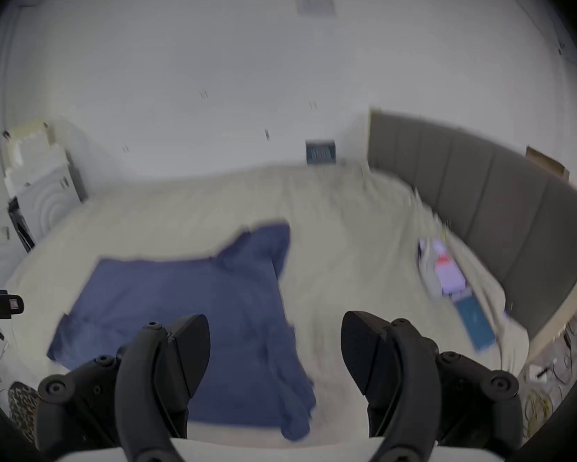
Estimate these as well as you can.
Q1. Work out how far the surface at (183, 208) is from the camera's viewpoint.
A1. Estimated at 70.1 centimetres.

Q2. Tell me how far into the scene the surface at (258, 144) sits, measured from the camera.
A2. Depth: 107.3 centimetres.

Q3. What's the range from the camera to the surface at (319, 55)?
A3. The camera is 79.9 centimetres from the surface at (319, 55).

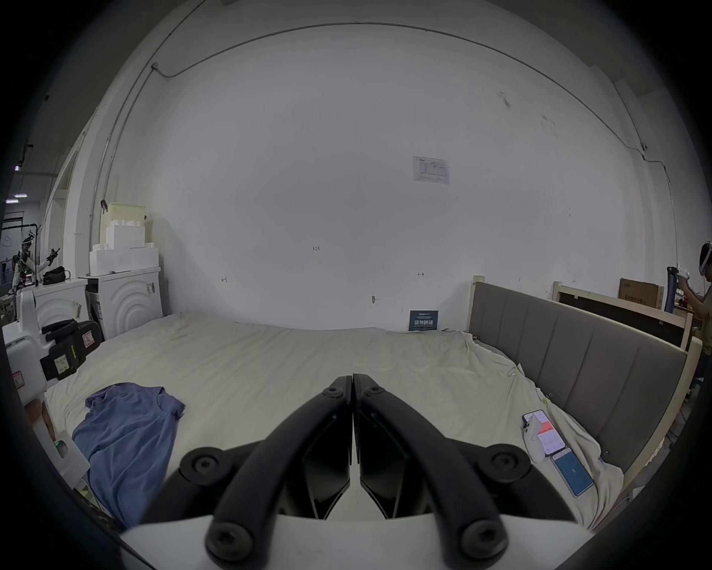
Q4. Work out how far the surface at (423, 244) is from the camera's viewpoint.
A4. Estimated at 115.7 centimetres.

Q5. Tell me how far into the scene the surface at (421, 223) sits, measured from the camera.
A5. Depth: 114.2 centimetres.

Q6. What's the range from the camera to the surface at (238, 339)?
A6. The camera is 92.0 centimetres from the surface at (238, 339).

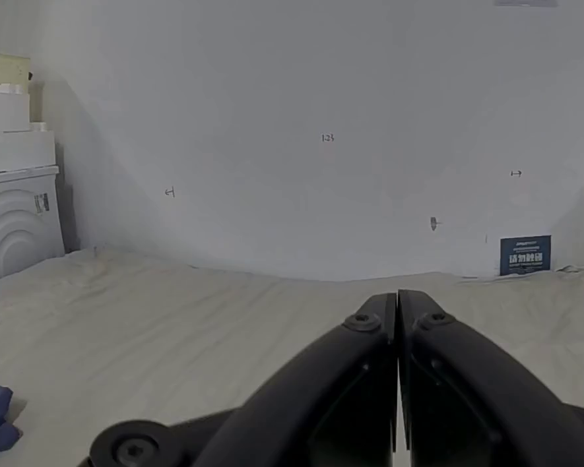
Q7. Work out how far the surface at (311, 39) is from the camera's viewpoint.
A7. Estimated at 111.3 centimetres.

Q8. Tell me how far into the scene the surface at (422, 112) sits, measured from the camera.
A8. Depth: 105.9 centimetres.

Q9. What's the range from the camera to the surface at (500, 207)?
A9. The camera is 105.7 centimetres from the surface at (500, 207).

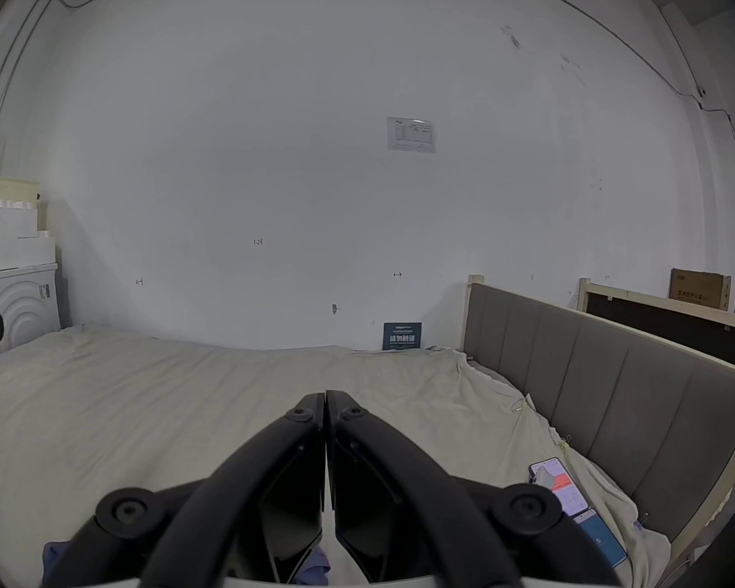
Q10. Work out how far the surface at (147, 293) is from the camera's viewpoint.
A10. Estimated at 107.7 centimetres.

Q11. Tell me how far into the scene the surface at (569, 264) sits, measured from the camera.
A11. Depth: 134.2 centimetres.

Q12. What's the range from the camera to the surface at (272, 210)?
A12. The camera is 110.4 centimetres from the surface at (272, 210).

